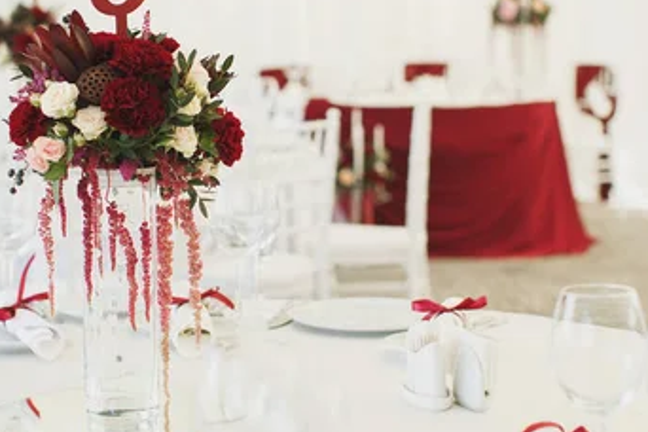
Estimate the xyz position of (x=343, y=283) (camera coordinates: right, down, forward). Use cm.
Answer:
(9, 32, 632)

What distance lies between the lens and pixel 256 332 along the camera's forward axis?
4.15 feet

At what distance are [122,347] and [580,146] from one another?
25.3ft

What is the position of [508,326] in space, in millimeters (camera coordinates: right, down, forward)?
(301, 181, 2193)

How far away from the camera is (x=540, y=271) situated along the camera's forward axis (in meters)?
6.72

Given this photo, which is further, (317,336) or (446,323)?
(317,336)

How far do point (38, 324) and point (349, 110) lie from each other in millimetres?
5357

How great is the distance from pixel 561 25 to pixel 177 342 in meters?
8.72

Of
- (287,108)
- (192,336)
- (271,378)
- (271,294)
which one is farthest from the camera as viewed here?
(287,108)

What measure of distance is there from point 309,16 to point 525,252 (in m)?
3.68

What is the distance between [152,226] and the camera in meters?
1.72

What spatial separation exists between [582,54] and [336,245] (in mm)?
6035

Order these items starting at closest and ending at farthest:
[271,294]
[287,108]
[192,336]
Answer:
1. [192,336]
2. [271,294]
3. [287,108]

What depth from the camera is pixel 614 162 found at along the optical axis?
10.3m

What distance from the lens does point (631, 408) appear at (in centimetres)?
171

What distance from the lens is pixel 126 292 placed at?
1.70 meters

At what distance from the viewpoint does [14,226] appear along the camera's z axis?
2.24 m

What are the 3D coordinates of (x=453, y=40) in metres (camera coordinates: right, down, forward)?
(1.00, -1.35, 10.28)

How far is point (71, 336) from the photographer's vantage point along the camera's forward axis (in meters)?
2.18

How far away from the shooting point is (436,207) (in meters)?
7.25

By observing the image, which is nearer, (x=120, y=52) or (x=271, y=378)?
(x=271, y=378)

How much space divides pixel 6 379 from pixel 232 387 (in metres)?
0.86

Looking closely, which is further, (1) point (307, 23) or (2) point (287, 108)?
(1) point (307, 23)
